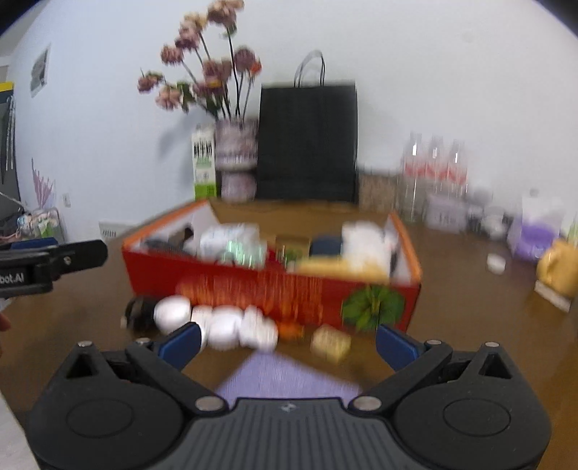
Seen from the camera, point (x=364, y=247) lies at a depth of 27.5 centimeters.
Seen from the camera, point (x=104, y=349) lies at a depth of 22.1 centimeters.
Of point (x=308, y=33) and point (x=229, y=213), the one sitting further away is point (x=308, y=33).
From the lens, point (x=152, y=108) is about 80.3 centimeters away.
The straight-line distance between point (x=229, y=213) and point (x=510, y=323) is 47.9 centimeters.
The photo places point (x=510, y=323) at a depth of 25.1 centimeters.
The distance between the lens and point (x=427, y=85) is 53.8 centimeters.
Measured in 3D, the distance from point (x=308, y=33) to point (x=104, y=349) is 85.3 centimeters.
